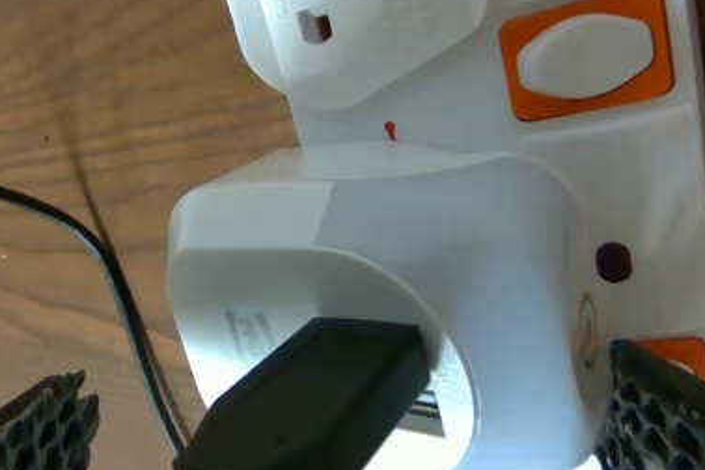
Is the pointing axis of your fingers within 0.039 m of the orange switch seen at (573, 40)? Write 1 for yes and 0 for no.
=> 0
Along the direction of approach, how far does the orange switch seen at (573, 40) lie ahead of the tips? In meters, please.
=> 0.015 m ahead.
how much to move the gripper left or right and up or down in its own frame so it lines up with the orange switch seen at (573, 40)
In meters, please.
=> Go 0.036 m to the right and 0.054 m up.
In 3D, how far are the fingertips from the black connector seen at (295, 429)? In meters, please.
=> approx 0.038 m
